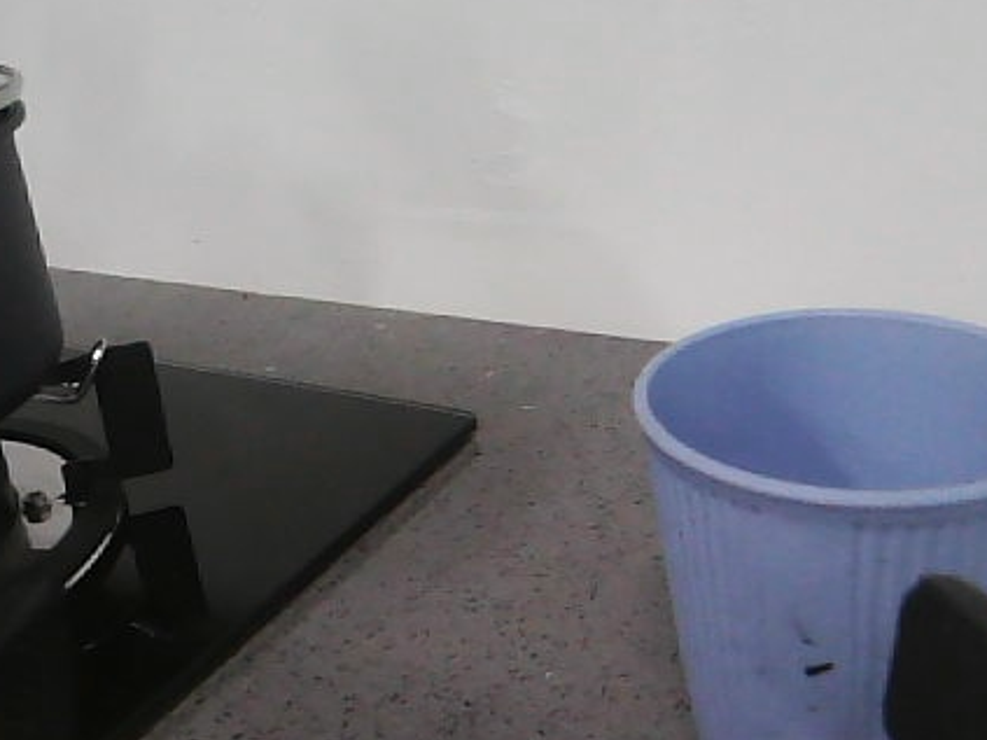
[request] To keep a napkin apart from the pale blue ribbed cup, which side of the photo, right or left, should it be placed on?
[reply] Left
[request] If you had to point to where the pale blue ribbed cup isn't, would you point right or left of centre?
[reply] Left
